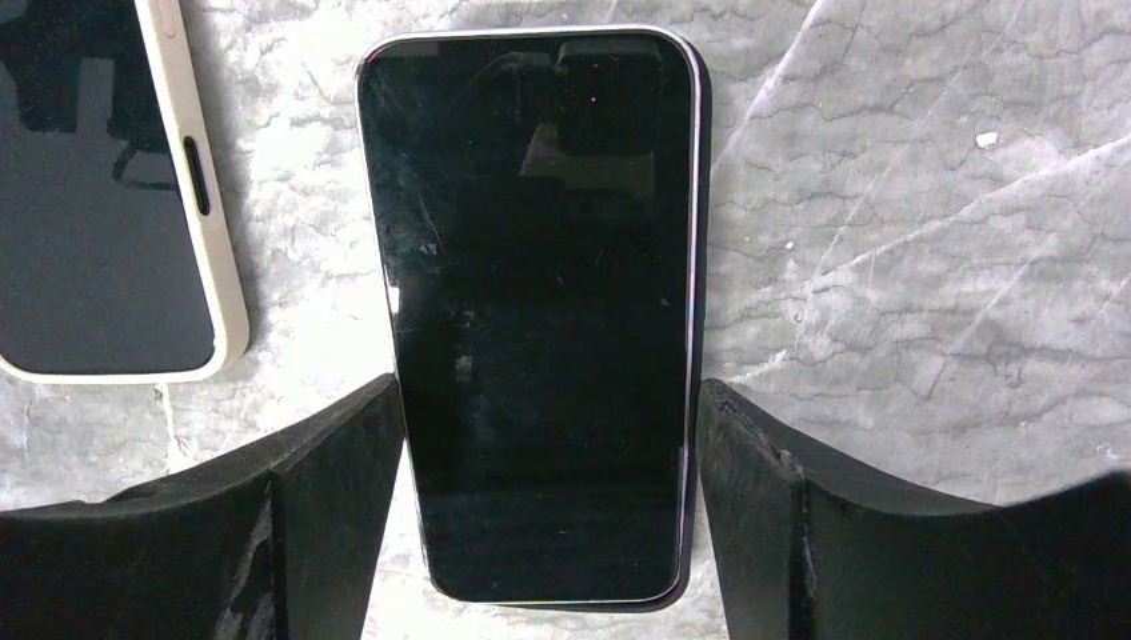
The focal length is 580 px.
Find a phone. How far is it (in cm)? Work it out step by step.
Position in the image: (534, 240)
Edge pixels: (390, 319), (703, 319)
Size in the image = 703 − 390 = 313 px
Real size ≈ 7.5 cm
Distance from the camera = focal length × real size / size in the image = 580 × 7.5 / 313 = 13.9 cm
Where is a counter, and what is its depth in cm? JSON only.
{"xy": [934, 267], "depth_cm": 13.9}
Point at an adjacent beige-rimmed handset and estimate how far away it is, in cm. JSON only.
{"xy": [107, 200], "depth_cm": 14.5}
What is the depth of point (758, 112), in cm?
13.4
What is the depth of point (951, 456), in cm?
15.2
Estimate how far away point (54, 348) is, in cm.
15.9
